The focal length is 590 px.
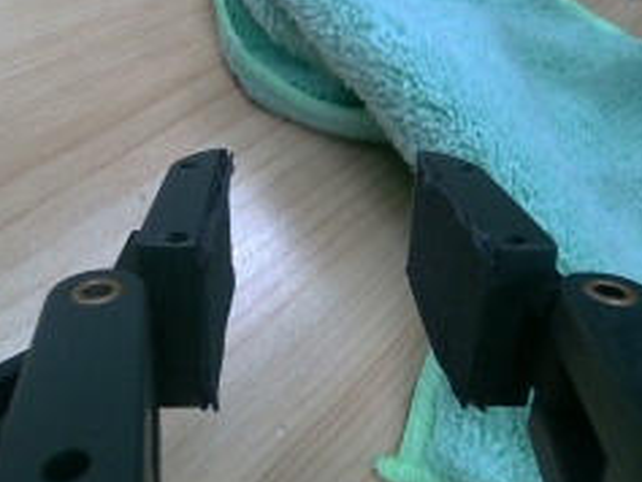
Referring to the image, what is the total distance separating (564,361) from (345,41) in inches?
4.80

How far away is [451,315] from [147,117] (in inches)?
4.86

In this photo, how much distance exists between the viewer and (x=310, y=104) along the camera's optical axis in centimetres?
18.5

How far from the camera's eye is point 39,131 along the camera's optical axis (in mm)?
161

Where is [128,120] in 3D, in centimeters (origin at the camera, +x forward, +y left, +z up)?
(17.2, 5.8, 3.6)

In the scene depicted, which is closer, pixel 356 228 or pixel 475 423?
pixel 475 423

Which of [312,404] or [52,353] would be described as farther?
[312,404]

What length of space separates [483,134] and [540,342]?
91mm

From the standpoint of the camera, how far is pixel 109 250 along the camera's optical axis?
15.1cm

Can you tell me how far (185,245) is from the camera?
77mm

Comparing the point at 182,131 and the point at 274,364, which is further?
the point at 182,131

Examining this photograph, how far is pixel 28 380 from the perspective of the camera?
0.06m

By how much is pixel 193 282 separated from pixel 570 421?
0.05 meters

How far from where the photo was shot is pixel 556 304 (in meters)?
0.07

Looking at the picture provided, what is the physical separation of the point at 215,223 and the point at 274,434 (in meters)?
0.07

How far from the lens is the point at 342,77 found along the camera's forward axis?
0.567 feet

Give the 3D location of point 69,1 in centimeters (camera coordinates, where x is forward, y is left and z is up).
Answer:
(18.8, 8.5, 8.1)

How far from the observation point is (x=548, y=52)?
9.27 inches

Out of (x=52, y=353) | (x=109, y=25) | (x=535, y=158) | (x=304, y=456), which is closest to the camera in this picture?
(x=52, y=353)

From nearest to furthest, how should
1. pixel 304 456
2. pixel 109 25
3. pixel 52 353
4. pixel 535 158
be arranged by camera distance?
pixel 52 353 < pixel 304 456 < pixel 535 158 < pixel 109 25

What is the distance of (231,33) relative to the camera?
0.621 feet

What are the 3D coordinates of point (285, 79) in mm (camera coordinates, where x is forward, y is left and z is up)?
(184, 11, 51)

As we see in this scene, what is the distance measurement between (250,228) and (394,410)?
6.2cm
